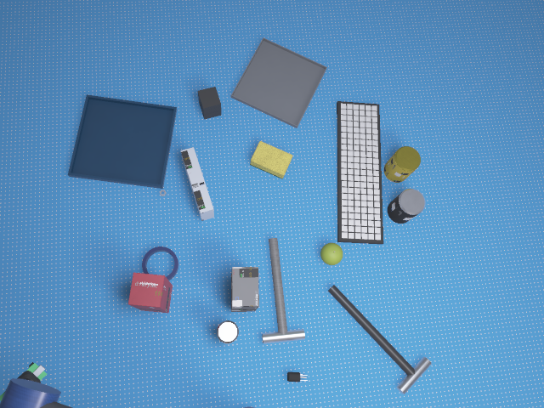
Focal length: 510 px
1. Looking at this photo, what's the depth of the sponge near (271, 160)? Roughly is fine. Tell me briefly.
Depth: 144 cm.
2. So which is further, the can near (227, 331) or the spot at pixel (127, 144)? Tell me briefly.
The spot at pixel (127, 144) is farther.
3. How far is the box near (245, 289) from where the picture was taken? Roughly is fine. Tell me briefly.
119 cm, roughly.
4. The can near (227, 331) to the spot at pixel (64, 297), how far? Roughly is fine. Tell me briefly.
I get 45 cm.
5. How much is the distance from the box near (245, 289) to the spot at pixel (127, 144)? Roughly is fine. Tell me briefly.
Close to 57 cm.
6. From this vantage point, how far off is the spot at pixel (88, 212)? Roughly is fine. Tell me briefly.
Estimated at 139 cm.
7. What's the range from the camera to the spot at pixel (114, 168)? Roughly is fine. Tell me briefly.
That's 142 cm.
